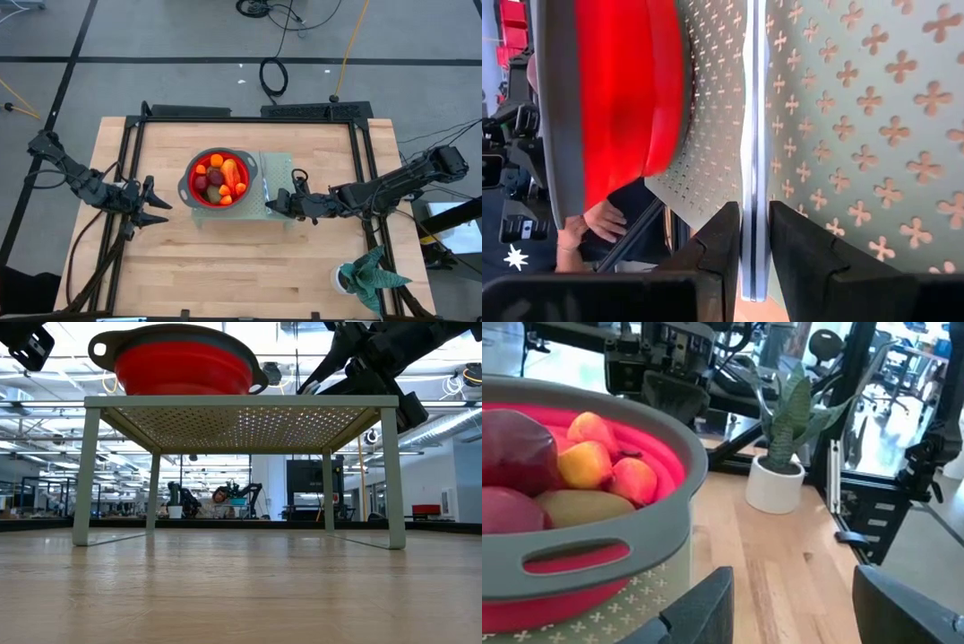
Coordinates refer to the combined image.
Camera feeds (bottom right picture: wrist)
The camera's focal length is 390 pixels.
### Moving forward 0.039 meters along where it's aimed, does the hand stay short of the fruit at pixel (504, 472)?
Yes.

### Sideways adjustment for the fruit at pixel (504, 472)? Answer in m.
Left 0.130 meters.

### How far up or down in the gripper frame must the TCP shift to be aligned with the fruit at pixel (504, 472)? Answer in m.
Up 0.011 meters.

